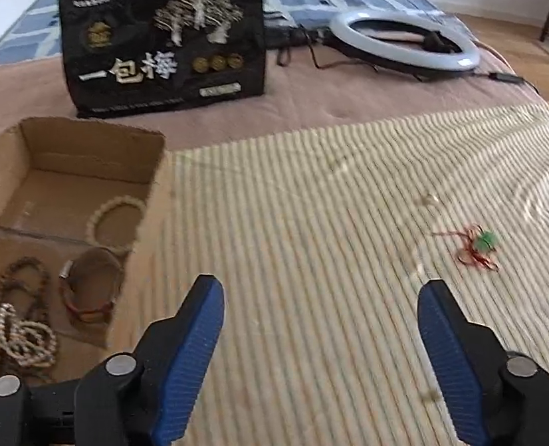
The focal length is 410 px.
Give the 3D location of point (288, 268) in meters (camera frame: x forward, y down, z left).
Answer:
(0.320, 0.035, -0.011)

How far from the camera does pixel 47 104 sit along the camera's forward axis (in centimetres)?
46.0

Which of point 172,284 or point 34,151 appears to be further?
point 34,151

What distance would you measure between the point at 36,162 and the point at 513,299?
463mm

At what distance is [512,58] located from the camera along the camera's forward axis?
1.42m

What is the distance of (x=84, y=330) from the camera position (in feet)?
0.88

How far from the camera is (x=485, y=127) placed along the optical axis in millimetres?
464

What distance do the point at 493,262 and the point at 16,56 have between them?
778mm

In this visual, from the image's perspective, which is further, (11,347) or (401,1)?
(401,1)

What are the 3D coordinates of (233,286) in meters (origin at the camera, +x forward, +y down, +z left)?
(0.306, 0.048, 0.031)

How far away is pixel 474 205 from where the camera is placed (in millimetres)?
371

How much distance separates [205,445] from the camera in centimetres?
22.9

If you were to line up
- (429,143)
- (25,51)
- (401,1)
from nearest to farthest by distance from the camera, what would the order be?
(429,143)
(25,51)
(401,1)

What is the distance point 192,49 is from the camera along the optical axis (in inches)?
16.77

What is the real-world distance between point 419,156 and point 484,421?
38.7 centimetres

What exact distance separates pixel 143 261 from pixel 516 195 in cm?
36.9

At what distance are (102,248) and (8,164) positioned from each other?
14.1 cm

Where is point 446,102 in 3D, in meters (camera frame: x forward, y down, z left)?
(0.502, -0.161, -0.231)

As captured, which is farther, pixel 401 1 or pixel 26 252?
pixel 401 1

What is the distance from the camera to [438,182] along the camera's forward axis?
15.28 inches

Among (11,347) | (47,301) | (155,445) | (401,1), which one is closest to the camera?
(155,445)

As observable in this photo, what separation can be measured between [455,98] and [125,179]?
439 mm

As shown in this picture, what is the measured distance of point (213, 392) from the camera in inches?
9.96
